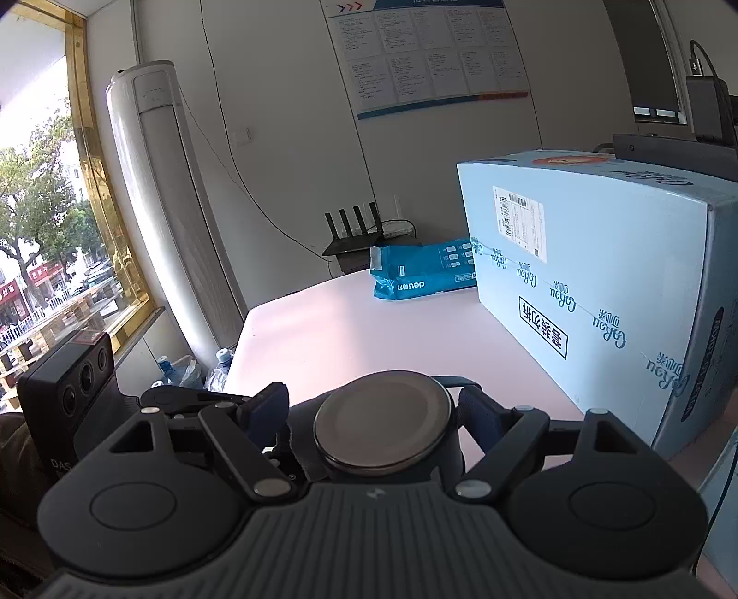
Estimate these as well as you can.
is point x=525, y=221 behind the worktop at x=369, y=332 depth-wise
Nope.
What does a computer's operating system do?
It manages the computer's hardware and lets other programs run.
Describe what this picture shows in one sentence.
A black gripper is around a dark, round-topped object in front of a pale table that holds a large light blue box, a bright blue packet and a black device with antennas, with a window on the left.
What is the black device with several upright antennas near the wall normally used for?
Providing a wireless network connection
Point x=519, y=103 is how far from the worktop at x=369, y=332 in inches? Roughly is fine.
About 78 inches.
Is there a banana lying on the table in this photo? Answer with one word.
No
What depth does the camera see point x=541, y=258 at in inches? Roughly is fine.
About 15 inches.
